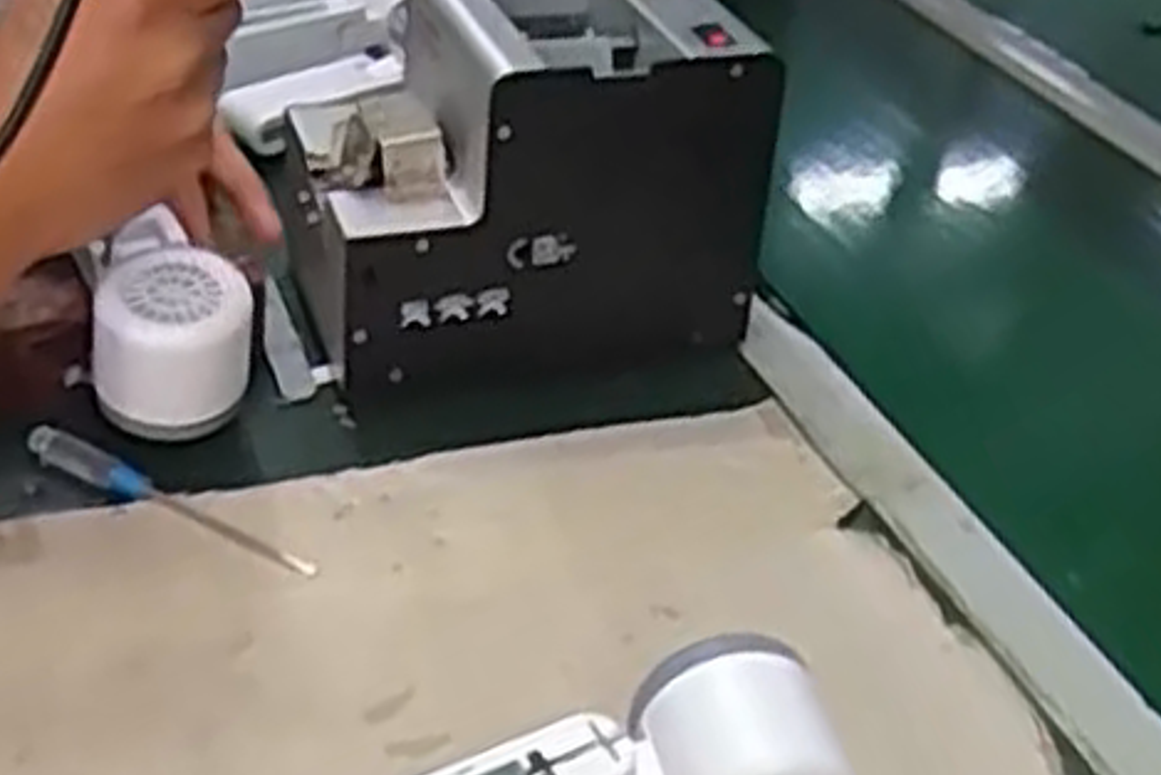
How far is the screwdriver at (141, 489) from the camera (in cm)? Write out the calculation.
Edges: (27, 436), (310, 577)
Real span parallel to the image plane ≈ 11.7 cm
Apparent span = √((310 − 27)² + (577 − 436)²) = 316 px
Focal length ≈ 1620 px
Distance = focal length × real span ÷ apparent span = 1620 × 11.7 ÷ 316 = 60.0 cm
